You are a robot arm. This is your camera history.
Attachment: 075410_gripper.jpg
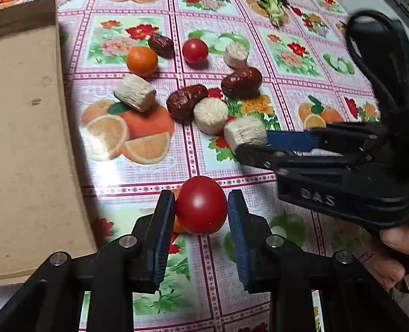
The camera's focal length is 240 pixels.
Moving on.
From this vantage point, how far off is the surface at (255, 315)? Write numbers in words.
Eighteen centimetres.
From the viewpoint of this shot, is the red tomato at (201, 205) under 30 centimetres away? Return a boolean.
True
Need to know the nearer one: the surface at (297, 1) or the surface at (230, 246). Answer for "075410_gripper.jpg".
The surface at (230, 246).
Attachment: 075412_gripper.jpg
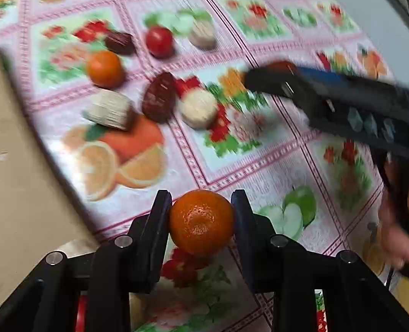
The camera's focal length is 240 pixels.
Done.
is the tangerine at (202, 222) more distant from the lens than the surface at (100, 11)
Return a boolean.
False
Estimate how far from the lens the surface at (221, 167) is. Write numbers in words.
Twenty-one centimetres.
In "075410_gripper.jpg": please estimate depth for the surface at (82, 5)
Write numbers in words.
Twenty-five centimetres.
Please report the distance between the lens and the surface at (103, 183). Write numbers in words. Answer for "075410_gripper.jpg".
Nineteen centimetres.
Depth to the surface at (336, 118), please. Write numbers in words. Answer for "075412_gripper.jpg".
Nine centimetres.
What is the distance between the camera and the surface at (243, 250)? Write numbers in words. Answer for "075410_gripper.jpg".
Eight centimetres.
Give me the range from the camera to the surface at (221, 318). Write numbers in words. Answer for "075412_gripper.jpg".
Seventeen centimetres.
